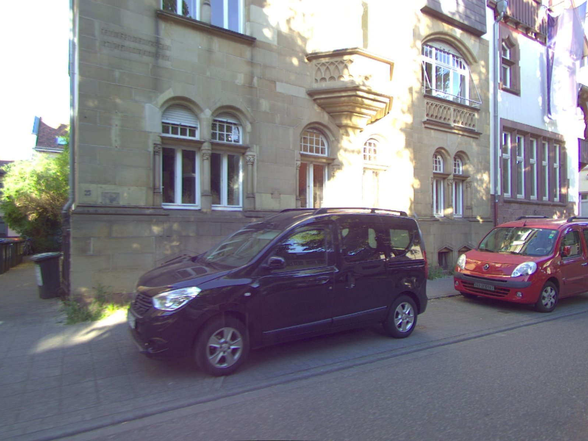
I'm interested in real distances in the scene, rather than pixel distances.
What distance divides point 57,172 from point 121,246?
10473 millimetres

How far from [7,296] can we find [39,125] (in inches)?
1232

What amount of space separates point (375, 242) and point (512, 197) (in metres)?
11.5

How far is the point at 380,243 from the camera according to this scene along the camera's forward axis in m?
5.21

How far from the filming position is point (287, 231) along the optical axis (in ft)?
14.5

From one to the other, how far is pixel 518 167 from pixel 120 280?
593 inches

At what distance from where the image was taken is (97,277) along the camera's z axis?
6019 millimetres

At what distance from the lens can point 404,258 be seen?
217 inches

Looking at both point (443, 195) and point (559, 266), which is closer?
point (559, 266)

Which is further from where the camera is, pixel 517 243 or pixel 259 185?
pixel 517 243

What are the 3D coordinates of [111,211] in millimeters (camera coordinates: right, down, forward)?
(-3180, -151, 6142)

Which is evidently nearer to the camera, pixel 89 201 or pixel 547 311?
pixel 89 201

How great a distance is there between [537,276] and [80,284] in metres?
8.40

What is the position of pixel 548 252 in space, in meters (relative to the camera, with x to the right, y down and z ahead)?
(5.12, 0.63, 7.56)

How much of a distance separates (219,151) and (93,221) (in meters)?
2.84

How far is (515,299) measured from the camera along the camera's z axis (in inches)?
284

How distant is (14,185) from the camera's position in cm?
1336

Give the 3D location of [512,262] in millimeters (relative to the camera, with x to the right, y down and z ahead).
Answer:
(4324, 798, 7397)

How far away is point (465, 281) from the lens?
8089mm

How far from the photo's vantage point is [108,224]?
6.10m

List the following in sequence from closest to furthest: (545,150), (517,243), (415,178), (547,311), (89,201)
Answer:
1. (89,201)
2. (547,311)
3. (517,243)
4. (415,178)
5. (545,150)

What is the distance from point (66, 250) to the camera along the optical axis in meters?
6.33

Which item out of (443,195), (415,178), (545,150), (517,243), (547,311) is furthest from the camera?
(545,150)
